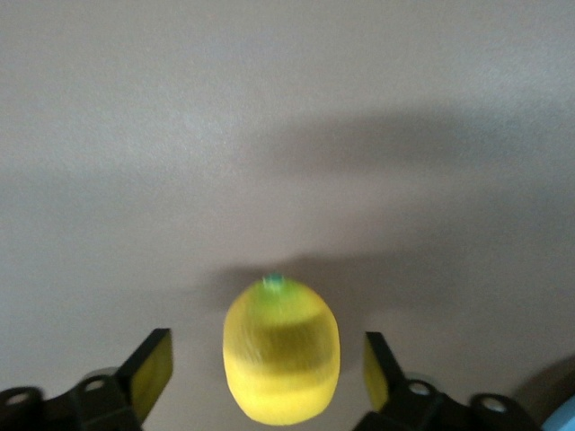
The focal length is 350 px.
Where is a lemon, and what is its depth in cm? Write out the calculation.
Location: (280, 328)
Edge pixels: (223, 349), (339, 349)
Apparent span = 339 - 223 = 116 px
Physical span: about 5.4 cm
Depth = focal length * physical span / apparent span = 350 * 5.4 / 116 = 16.3 cm
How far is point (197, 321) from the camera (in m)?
0.225
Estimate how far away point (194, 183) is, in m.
0.205
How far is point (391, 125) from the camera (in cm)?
19.2
